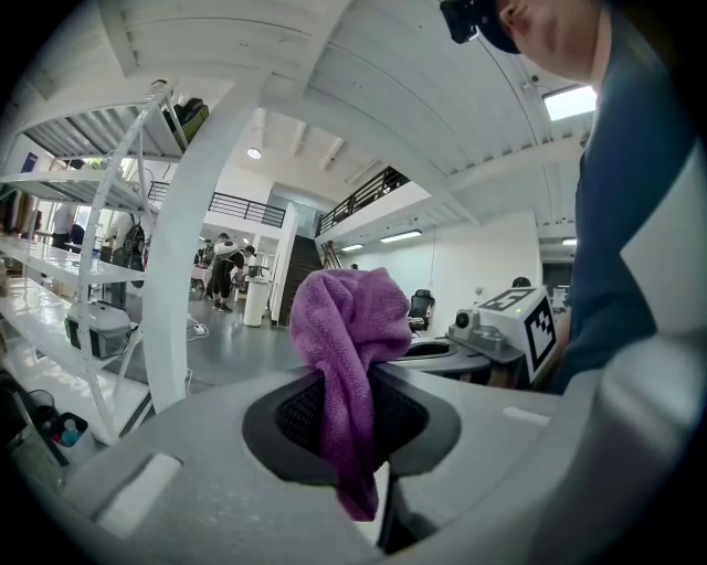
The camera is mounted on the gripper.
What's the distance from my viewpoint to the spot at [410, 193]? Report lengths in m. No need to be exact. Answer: 2.5 m
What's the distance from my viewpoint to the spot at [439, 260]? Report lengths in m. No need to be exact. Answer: 3.3 m
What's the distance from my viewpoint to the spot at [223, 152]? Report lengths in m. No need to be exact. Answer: 0.8 m
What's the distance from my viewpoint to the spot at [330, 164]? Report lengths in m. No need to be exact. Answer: 6.4 m
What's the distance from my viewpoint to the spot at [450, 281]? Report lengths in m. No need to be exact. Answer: 3.0 m
